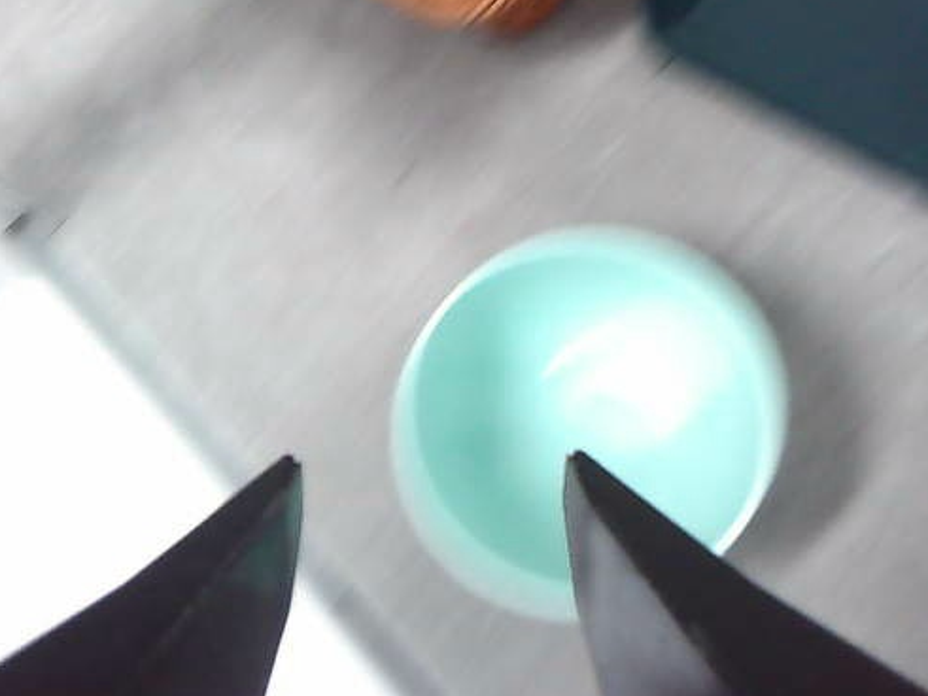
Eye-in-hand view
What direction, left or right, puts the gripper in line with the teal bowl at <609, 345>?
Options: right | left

right

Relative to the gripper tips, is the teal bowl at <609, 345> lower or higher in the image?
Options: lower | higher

higher

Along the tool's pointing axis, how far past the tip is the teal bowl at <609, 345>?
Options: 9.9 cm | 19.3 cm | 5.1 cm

19.3 cm

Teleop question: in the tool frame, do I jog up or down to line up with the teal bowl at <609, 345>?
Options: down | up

down

